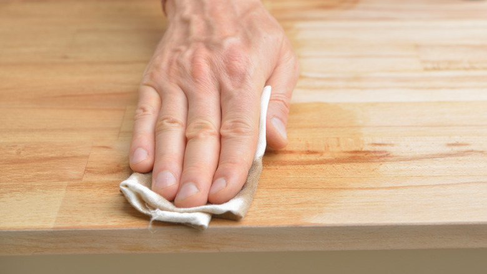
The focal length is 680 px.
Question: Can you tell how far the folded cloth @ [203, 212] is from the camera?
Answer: Around 45.8 centimeters

